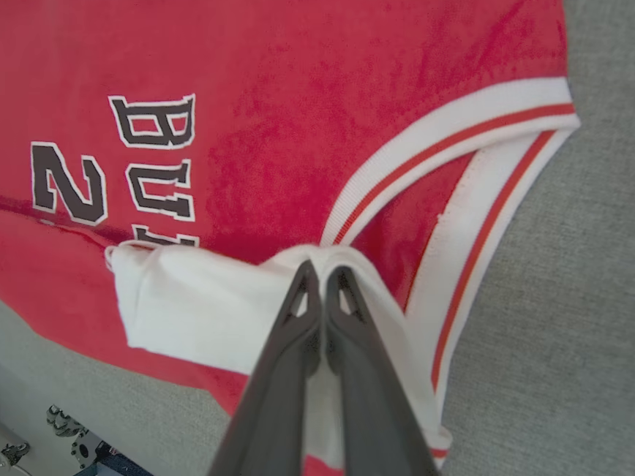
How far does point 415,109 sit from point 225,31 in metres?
0.096

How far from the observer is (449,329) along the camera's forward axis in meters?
0.144

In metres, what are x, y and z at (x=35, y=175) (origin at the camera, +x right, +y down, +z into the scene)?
(-0.190, -0.043, 0.236)

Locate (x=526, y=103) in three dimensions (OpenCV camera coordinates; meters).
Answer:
(0.073, -0.047, 0.126)

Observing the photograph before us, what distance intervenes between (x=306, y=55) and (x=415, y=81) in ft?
0.157

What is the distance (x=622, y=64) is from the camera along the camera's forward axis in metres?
0.122

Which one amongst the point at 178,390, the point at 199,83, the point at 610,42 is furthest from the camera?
the point at 178,390

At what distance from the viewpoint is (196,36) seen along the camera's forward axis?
0.570 ft

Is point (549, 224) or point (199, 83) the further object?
point (199, 83)

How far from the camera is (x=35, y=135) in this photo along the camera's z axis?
9.16 inches

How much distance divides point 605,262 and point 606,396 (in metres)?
0.049

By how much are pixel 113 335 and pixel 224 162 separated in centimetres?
13.0

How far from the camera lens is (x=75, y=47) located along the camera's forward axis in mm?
208

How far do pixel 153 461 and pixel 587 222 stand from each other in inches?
10.77

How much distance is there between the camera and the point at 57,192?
8.94 inches

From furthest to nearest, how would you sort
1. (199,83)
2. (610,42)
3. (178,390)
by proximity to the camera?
(178,390)
(199,83)
(610,42)

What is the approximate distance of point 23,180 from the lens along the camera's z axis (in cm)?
24.3

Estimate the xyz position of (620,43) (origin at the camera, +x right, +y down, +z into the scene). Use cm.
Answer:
(10.3, -6.7, 12.2)

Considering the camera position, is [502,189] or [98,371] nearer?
[502,189]

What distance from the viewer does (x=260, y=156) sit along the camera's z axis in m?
0.168

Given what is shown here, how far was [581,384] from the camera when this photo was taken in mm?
130

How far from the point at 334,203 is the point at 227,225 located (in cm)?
5.7

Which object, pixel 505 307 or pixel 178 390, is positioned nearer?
pixel 505 307
